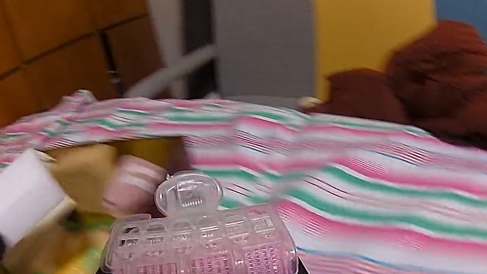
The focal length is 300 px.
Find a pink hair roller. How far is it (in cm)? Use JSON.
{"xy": [203, 264], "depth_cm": 9.1}
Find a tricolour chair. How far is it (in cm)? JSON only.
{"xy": [347, 15], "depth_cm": 70.4}
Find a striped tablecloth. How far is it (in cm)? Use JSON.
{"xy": [396, 226], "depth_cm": 21.8}
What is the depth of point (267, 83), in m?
0.95
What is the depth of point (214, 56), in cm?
102.1
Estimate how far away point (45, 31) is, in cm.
90.6
